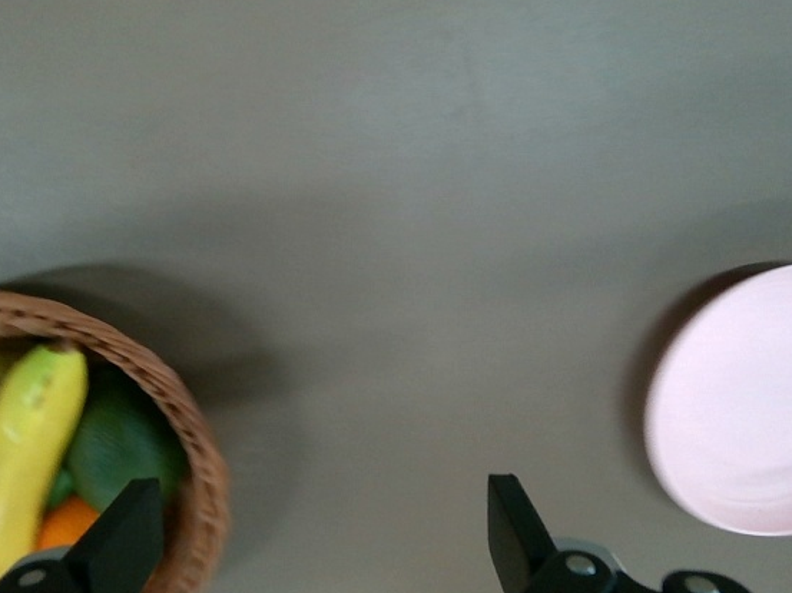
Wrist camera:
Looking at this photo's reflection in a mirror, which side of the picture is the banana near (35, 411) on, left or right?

right

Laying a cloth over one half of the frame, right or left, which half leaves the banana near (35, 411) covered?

left

